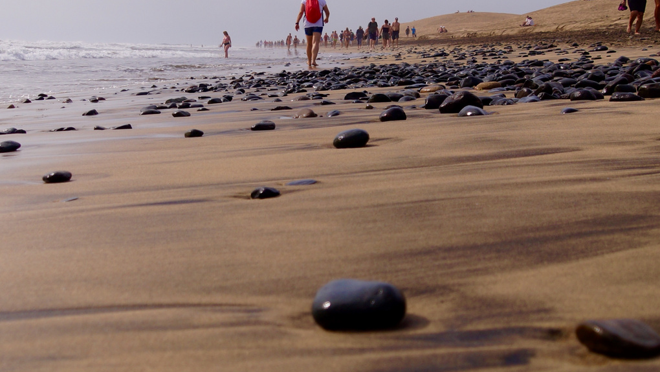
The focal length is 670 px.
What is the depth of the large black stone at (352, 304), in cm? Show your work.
Edge pixels: (311, 305), (405, 305)
Actual size ≈ 16.4 cm
Apparent size = 405 − 311 = 94 px
Depth = focal length × actual size ÷ apparent size = 670 × 16.4 ÷ 94 = 116.9 cm
